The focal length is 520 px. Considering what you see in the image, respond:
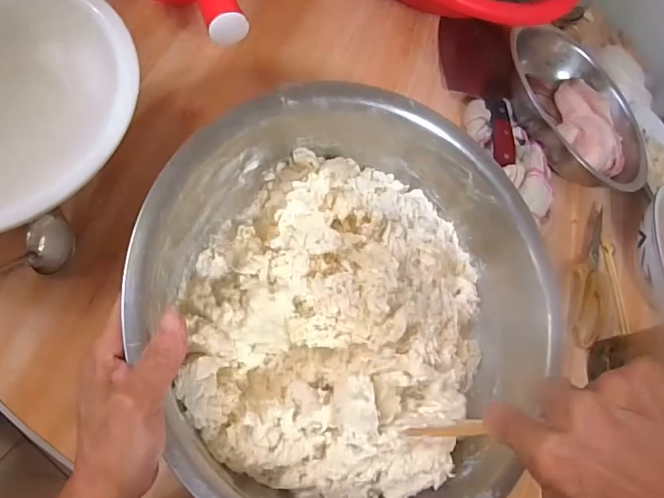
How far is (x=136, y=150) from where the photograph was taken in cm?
45.8

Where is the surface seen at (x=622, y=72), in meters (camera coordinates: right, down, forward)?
(0.584, -0.329, 0.854)

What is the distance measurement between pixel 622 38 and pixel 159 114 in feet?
3.385

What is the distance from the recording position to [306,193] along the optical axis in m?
0.427

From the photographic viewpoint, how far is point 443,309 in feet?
1.452

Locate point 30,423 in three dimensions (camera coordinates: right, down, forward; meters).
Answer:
(-0.236, 0.144, 0.349)

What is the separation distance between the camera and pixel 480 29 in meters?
0.719

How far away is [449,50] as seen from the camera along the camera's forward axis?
26.77 inches

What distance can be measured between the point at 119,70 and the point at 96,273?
0.172 meters

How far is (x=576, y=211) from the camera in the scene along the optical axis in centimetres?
69.0

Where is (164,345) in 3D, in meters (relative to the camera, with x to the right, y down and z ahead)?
(-0.096, 0.057, 0.288)

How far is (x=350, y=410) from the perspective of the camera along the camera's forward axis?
13.43 inches

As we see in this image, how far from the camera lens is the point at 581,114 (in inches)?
27.64

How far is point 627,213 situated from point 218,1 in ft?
2.340

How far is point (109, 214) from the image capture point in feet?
1.387

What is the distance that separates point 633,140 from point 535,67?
20.0cm

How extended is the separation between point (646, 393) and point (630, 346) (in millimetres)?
404
